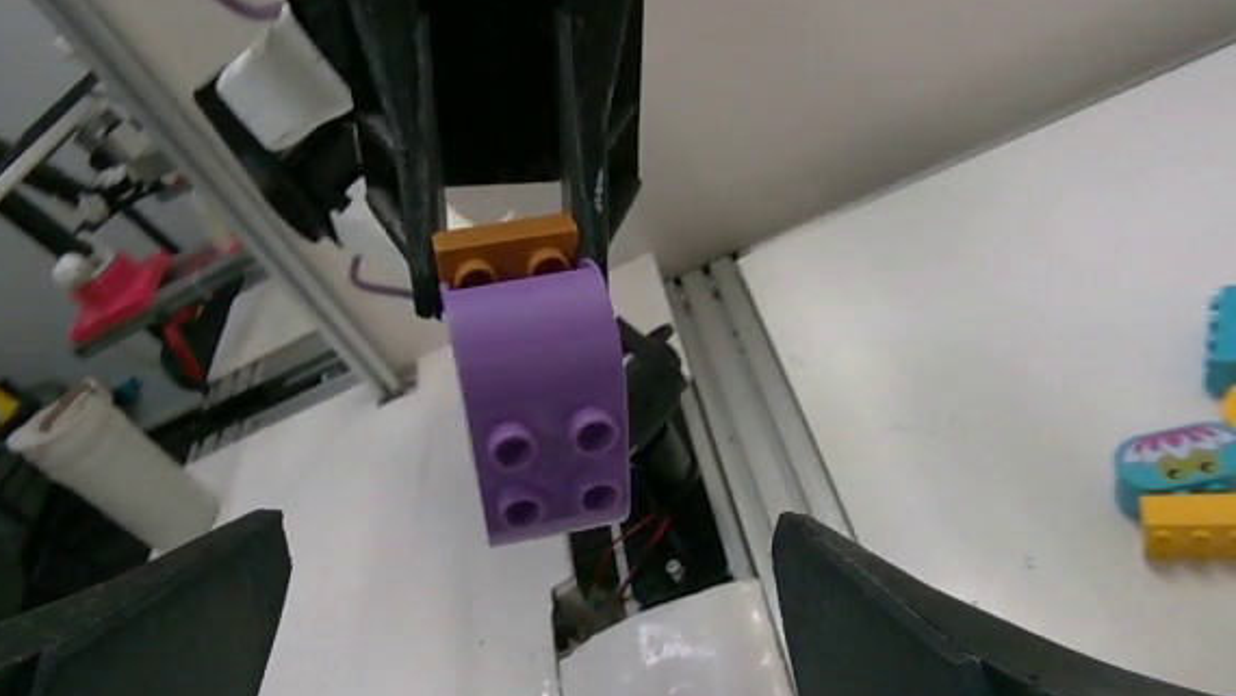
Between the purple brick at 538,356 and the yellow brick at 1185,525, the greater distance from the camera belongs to the yellow brick.
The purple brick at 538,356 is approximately 3cm in width.
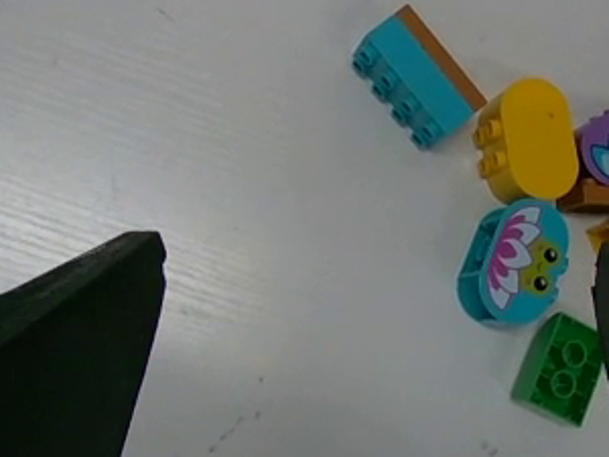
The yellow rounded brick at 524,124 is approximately 4cm in width.
